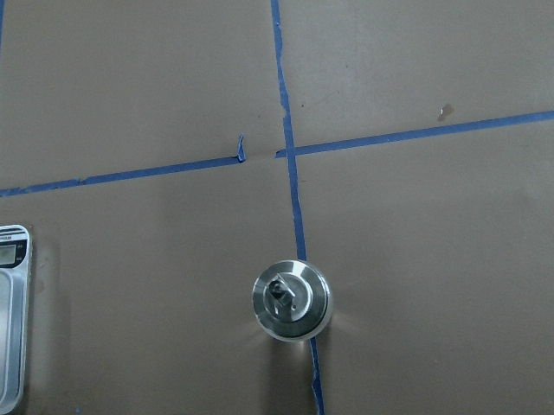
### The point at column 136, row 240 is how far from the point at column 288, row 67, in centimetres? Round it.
About 28 cm

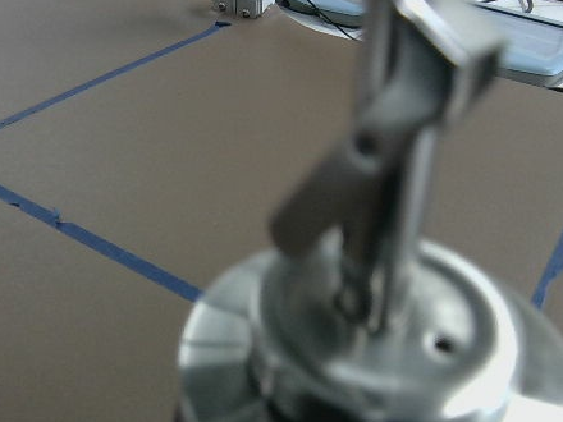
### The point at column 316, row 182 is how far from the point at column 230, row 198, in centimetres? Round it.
About 27 cm

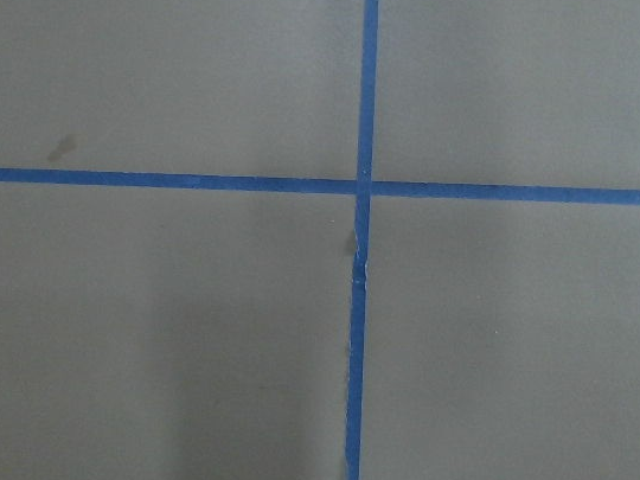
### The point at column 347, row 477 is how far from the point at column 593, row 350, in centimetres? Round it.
About 18 cm

